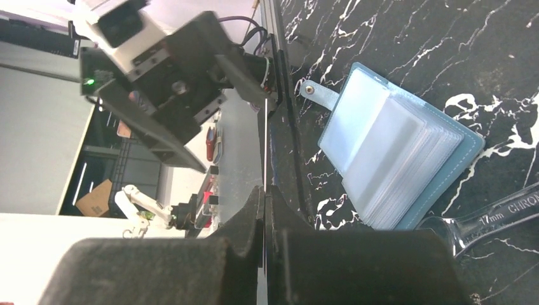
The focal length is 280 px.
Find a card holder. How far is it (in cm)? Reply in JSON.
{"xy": [399, 149], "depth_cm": 20.4}
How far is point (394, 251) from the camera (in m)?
0.032
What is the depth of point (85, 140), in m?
2.545
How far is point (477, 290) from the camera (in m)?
0.163
